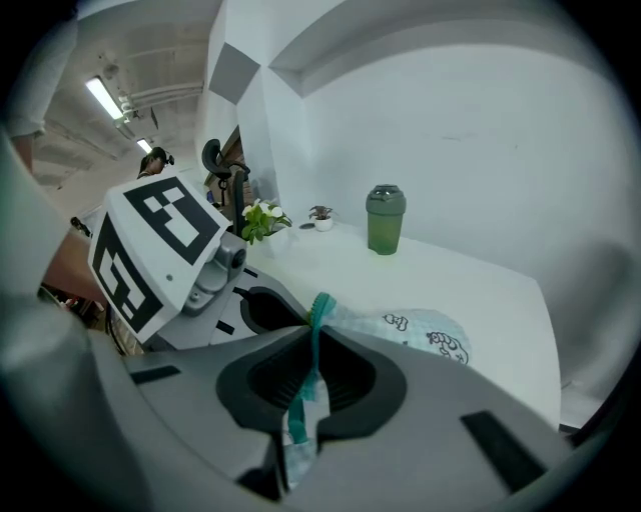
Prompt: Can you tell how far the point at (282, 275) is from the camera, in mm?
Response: 319 mm.

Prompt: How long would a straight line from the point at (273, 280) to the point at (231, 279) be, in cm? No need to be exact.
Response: 5 cm.

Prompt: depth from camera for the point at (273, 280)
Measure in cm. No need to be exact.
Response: 16 cm.

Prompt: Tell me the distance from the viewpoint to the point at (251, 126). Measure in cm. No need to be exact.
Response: 60 cm.

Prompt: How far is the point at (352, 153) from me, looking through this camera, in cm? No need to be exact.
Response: 51 cm.

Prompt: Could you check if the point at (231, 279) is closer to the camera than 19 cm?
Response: Yep.

